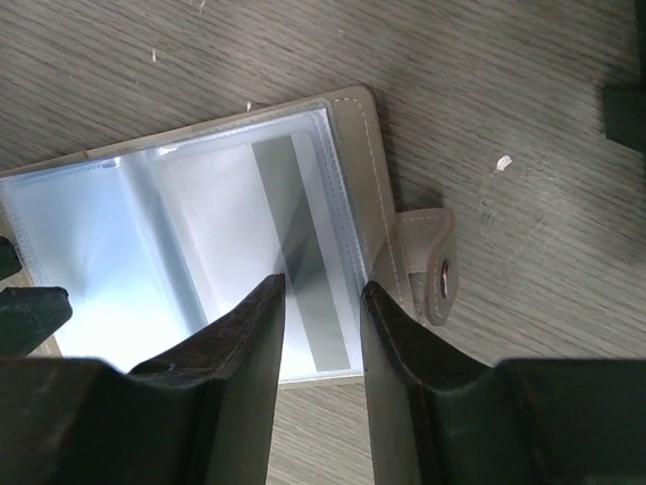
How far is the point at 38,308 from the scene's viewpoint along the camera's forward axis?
150 mm

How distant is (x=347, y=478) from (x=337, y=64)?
165 mm

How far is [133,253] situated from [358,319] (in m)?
0.09

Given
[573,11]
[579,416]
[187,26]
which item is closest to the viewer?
[579,416]

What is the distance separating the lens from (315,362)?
0.545 feet

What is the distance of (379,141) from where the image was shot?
0.13 m

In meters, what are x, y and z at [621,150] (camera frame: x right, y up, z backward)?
(0.084, 0.026, -0.123)

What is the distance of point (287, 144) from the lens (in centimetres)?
13.8

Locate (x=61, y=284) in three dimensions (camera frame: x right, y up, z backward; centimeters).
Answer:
(-10.3, -1.6, -17.5)

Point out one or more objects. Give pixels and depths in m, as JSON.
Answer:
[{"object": "striped card", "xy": [292, 224], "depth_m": 0.147}]

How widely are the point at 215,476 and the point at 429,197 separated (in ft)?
0.33

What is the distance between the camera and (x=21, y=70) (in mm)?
151

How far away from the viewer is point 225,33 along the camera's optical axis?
0.13 m

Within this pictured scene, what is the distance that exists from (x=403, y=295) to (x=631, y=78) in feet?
0.29

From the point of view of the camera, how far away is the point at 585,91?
0.391 ft

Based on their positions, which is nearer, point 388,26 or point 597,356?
point 388,26

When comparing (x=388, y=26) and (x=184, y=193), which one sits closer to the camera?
(x=388, y=26)

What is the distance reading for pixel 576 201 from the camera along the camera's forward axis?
130mm
